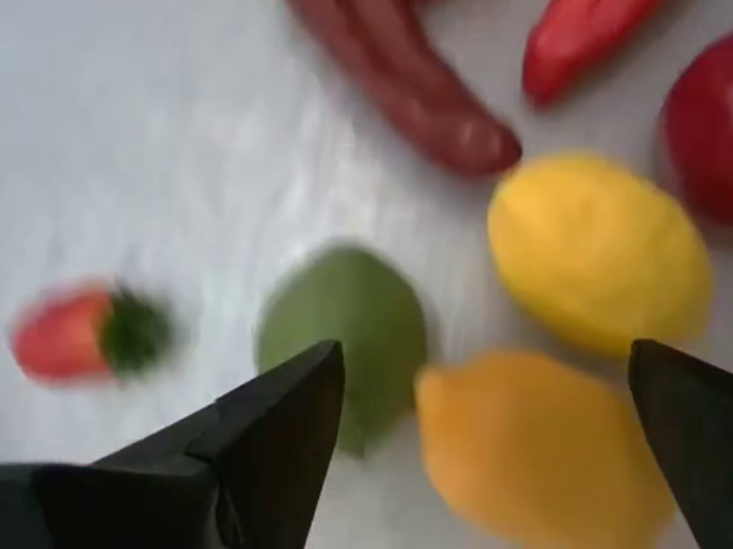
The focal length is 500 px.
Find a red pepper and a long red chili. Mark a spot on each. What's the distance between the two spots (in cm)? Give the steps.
Red pepper: pixel (584, 28), depth ≈ 16.3 cm
Long red chili: pixel (367, 31), depth ≈ 15.7 cm
Difference across the image ≈ 7.1 cm
Depth difference = 16.3 − 15.7 = 0.6 cm
Total distance = √(difference across the image² + depth difference²) = √(7.1² + 0.6²) = 7.1 cm
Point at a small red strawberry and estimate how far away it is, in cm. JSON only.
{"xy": [95, 333], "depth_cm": 14.2}
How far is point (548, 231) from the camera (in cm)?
13.5
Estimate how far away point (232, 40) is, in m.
0.190
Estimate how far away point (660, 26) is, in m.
0.193
